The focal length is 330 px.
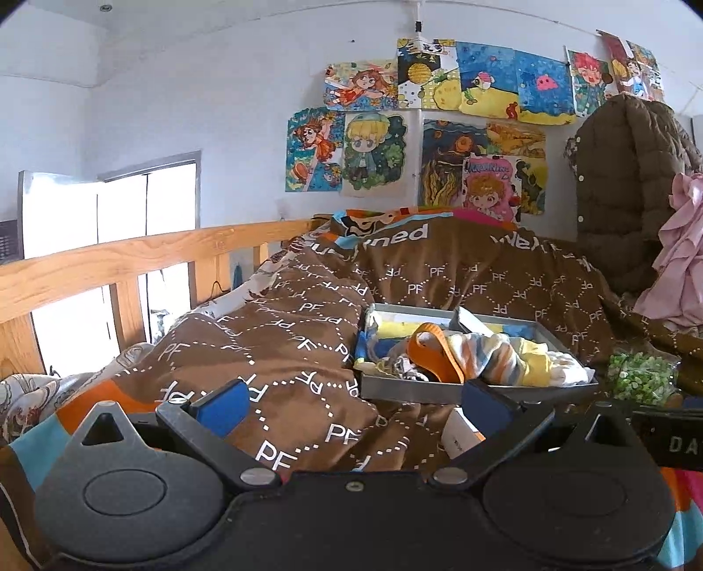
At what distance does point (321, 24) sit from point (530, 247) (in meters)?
1.334

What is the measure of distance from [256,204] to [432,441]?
1.326 metres

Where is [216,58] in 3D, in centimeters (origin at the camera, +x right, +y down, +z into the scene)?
(-71.9, -126.1, 123.1)

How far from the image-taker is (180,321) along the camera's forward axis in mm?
353

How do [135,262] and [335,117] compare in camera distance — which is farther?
[335,117]

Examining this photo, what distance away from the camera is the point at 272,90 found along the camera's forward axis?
4.042 feet

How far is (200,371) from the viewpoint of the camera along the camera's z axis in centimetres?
26.3

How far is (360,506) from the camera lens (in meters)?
0.052

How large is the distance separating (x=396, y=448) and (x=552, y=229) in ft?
4.056

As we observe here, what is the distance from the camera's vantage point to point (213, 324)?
37.6 centimetres

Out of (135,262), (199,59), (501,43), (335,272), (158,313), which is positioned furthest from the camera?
(158,313)

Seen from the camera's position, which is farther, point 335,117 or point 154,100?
point 154,100

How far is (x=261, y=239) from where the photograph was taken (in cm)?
78.8

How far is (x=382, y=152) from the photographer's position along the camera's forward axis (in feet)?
3.999

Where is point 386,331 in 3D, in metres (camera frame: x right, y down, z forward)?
(0.055, 0.051, 0.584)

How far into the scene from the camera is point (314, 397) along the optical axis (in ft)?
1.052

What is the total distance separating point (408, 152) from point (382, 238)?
21.39 inches

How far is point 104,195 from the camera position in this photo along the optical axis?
61.28 inches

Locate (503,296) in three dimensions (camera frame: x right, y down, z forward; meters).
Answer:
(0.333, -0.015, 0.692)

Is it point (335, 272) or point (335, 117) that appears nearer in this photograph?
point (335, 272)

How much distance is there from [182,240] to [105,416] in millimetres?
493

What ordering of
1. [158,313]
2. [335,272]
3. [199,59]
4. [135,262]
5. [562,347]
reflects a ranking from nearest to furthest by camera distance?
[135,262] < [562,347] < [335,272] < [199,59] < [158,313]

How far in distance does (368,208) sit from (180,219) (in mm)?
995
